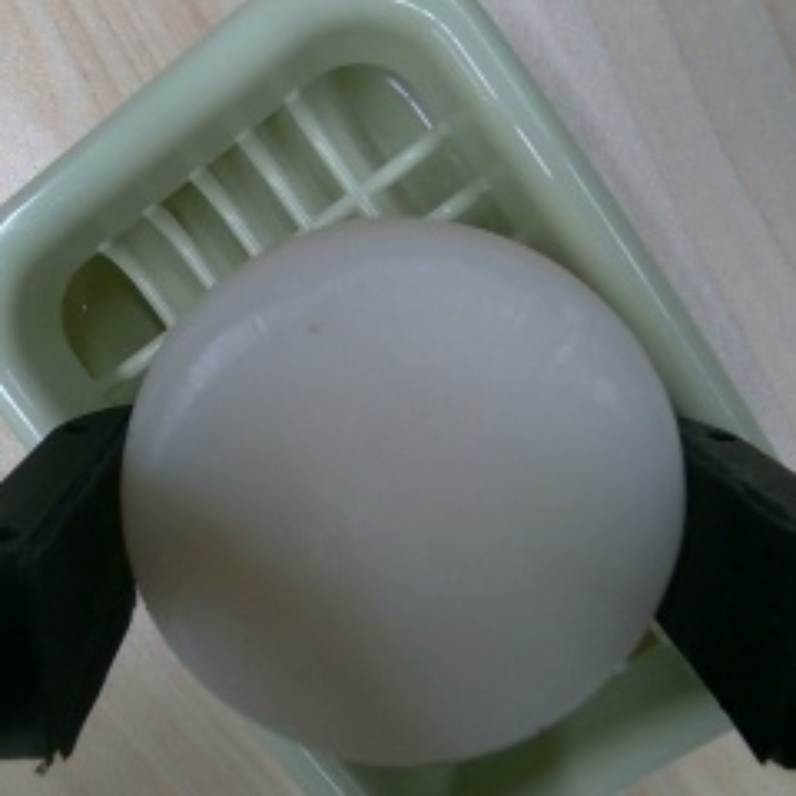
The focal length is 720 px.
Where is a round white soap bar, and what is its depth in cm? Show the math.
Position in the image: (406, 502)
Edge pixels: (124, 494), (681, 494)
Size in the image = 681 - 124 = 557 px
Physical size: about 6.1 cm
Depth = focal length * physical size / size in the image = 720 * 6.1 / 557 = 7.9 cm
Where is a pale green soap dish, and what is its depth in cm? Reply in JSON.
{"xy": [353, 107], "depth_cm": 10.3}
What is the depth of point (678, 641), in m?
0.097
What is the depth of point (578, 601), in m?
0.076
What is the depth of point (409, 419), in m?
0.072
